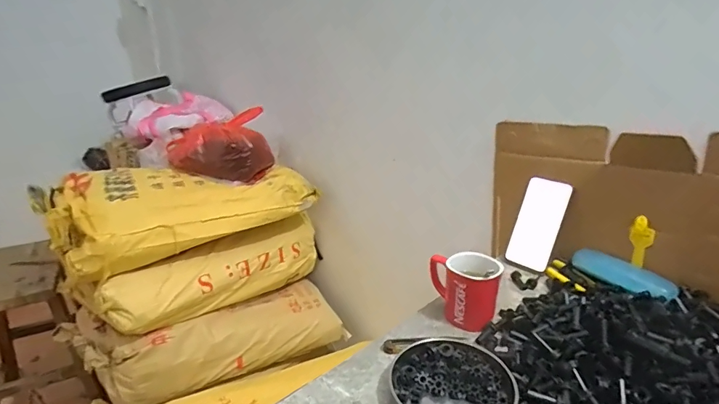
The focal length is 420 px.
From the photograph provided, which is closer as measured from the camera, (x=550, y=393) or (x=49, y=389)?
(x=550, y=393)

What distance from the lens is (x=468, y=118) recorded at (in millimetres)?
1383

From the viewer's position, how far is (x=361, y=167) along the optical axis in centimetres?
150.1

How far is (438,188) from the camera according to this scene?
5.033 feet

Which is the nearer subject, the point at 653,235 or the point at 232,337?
the point at 653,235

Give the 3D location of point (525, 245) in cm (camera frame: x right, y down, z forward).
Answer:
(31.2, 8.3, 79.3)

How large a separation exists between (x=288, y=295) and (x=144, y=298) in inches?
17.78

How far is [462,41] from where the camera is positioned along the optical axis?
123.8cm

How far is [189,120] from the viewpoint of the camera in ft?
5.34

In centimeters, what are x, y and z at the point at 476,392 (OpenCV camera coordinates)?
(13.6, 22.3, 49.3)

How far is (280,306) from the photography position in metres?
1.30

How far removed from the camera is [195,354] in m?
1.08

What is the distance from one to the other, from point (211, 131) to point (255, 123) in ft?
0.47

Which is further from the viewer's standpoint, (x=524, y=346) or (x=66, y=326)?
(x=66, y=326)

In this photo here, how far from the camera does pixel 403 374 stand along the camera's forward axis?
20.15 inches

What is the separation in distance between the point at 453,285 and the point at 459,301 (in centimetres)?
2.4

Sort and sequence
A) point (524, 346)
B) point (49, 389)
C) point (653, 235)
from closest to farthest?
point (524, 346), point (653, 235), point (49, 389)

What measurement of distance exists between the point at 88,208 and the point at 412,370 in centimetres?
91.1

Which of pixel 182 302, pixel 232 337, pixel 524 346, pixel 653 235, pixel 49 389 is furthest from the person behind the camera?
pixel 49 389

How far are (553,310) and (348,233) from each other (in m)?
1.11

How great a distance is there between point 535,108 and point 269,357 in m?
1.13

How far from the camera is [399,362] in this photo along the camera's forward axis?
53.3 centimetres

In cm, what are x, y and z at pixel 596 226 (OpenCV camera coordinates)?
(43.0, 4.4, 76.5)
